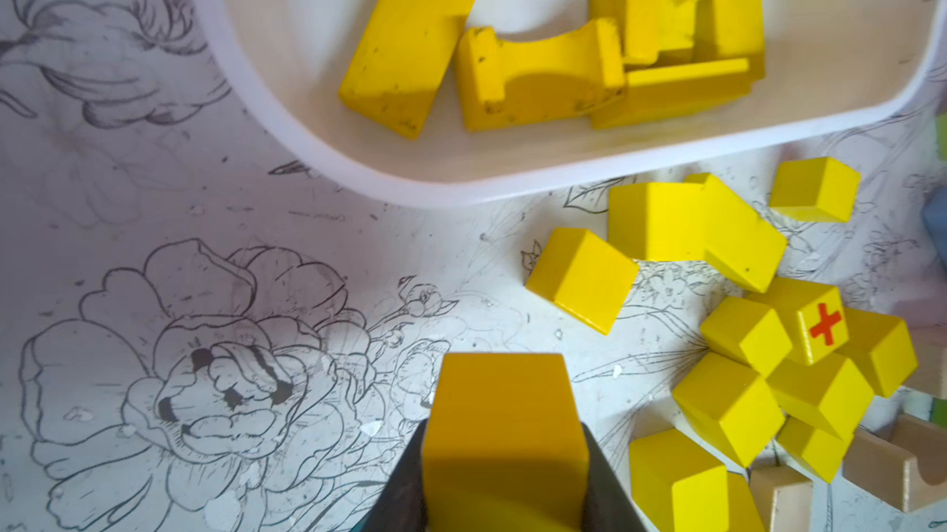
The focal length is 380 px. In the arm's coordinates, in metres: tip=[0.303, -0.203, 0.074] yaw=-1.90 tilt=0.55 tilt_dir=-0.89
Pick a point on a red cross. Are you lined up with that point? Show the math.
Red cross: pixel (823, 324)
Where the gripper would land: (505, 442)
Gap right in the image ≈ 0.171 m
Gap up in the image ≈ 0.007 m
Image right, in the arm's axes = (cos(yaw), sin(yaw)) = (cos(-1.90), sin(-1.90)) = (-0.323, -0.946)
Image up, in the arm's axes = (-sin(yaw), cos(yaw)) = (0.946, -0.323)
Move = gap right · image right + gap up · image up = 0.171 · (-0.323, -0.946) + 0.007 · (0.946, -0.323) = (-0.049, -0.164) m
Goal = tip + move = (0.303, -0.203) + (-0.049, -0.164) = (0.254, -0.367) m
Length of the move = √((-0.049)² + (-0.164)²) = 0.171 m
Lined up (within 0.02 m)? 0.171 ≥ 0.02, so no
